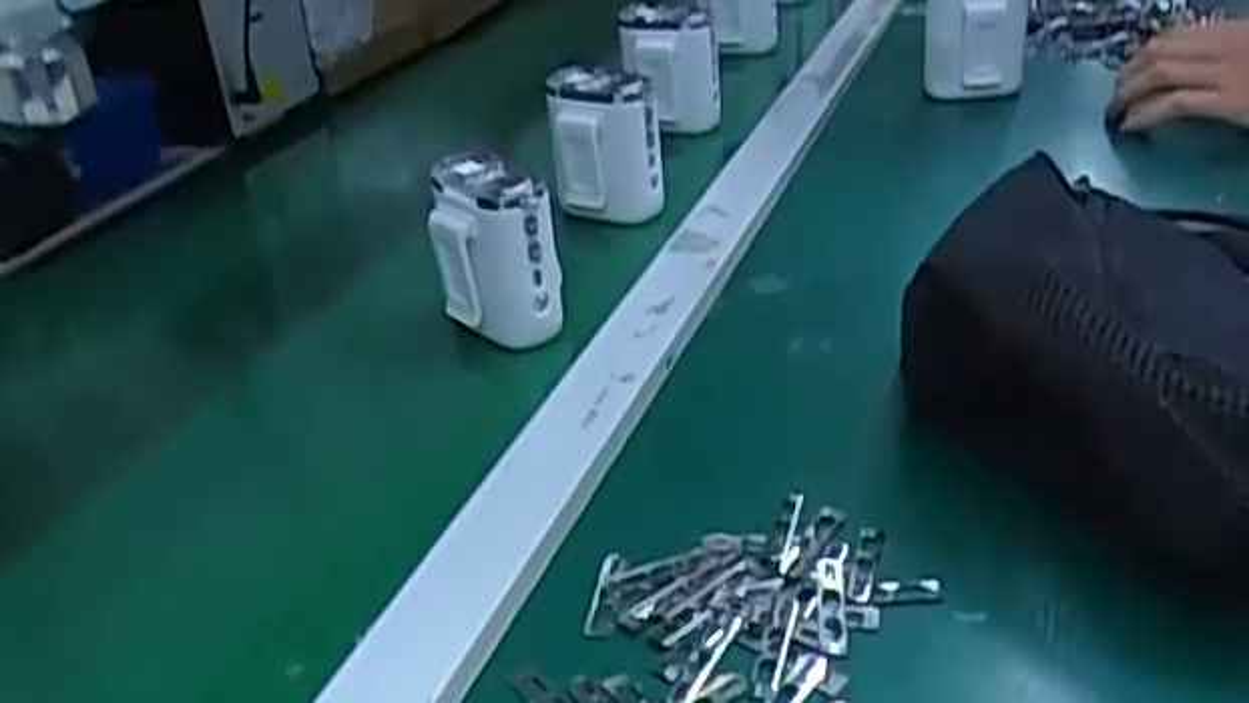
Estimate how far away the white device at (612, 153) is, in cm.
75.6
